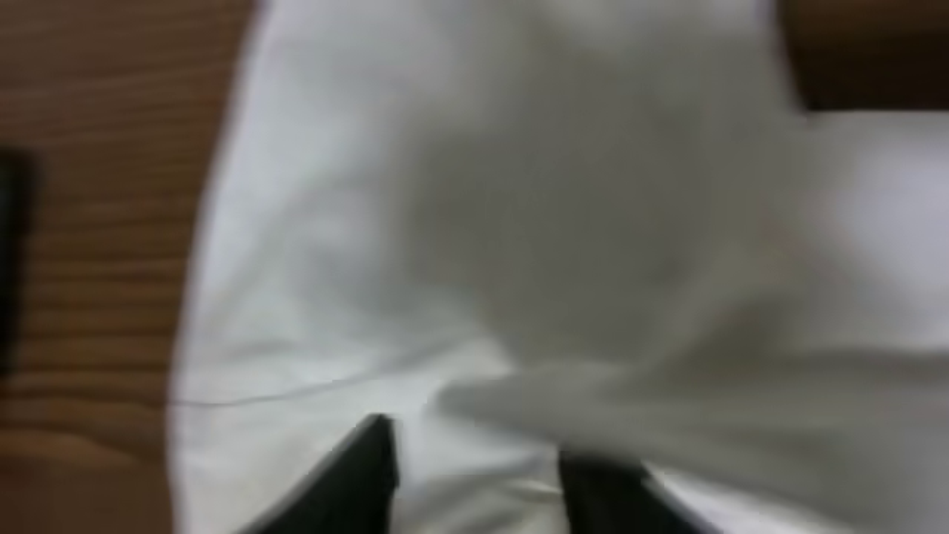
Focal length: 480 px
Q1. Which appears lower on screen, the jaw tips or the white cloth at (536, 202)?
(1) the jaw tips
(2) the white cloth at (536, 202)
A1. 1

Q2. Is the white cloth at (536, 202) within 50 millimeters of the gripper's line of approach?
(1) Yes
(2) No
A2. 1

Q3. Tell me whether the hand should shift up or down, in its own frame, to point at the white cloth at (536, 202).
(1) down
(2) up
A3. 2

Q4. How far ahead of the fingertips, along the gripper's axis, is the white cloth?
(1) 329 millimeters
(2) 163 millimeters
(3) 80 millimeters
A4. 3

